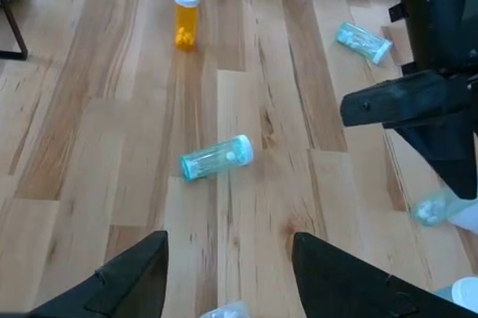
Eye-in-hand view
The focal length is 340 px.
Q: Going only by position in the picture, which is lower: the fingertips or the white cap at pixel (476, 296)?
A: the white cap at pixel (476, 296)
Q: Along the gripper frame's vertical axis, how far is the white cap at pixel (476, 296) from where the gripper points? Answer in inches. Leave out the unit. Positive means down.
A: 3.2
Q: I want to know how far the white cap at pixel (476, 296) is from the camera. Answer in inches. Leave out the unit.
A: 8.3
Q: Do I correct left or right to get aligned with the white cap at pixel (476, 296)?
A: right
